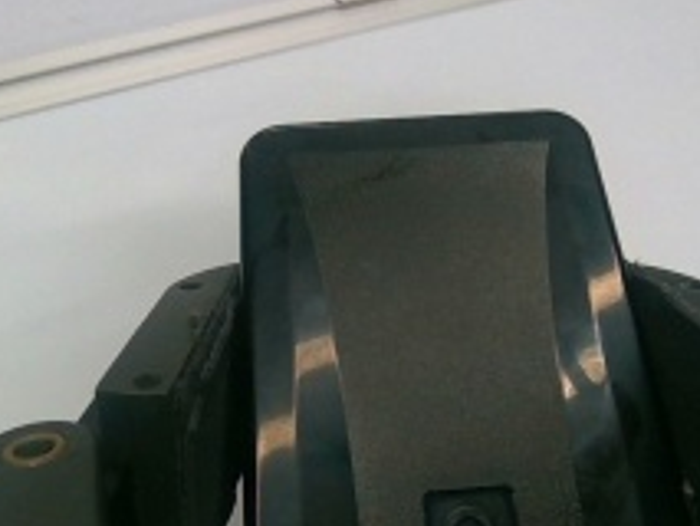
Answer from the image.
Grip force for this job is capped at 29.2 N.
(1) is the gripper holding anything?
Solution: I can't tell for sure, as a dark rounded part with a grey strip fills the middle and it may just be part of the gripper.
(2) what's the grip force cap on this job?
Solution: The grip force cap is 29.2 N.
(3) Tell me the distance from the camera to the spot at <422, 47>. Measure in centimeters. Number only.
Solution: 20.1
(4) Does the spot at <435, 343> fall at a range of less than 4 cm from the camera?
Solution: no
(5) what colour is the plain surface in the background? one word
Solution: White
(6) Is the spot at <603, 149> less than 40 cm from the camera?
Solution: yes
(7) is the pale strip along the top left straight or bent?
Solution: The pale strip is straight.
